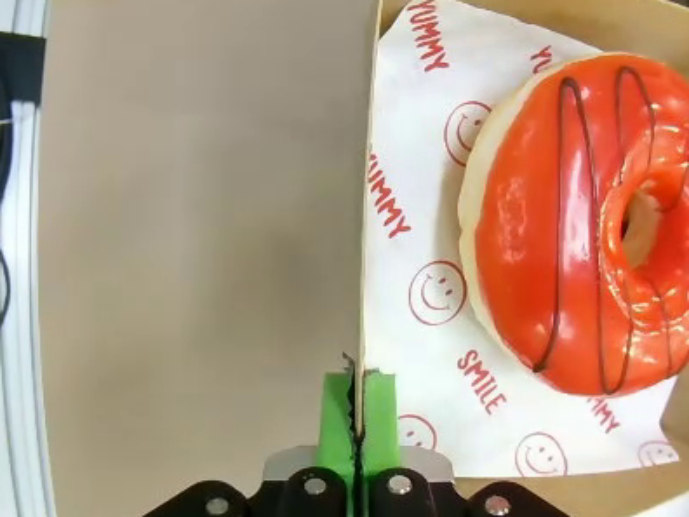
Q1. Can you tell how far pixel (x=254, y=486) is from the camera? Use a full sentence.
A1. The distance between the lens and pixel (x=254, y=486) is 16.7 in.

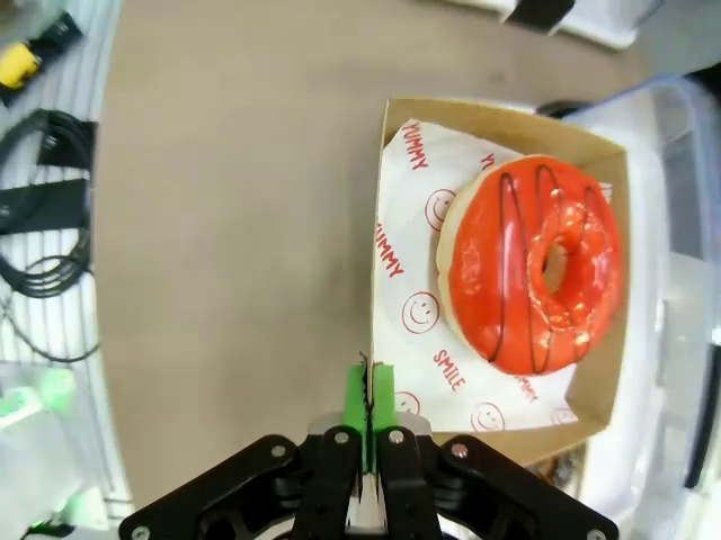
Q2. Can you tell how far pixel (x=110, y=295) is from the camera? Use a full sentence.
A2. The distance between the lens and pixel (x=110, y=295) is 11.5 in.

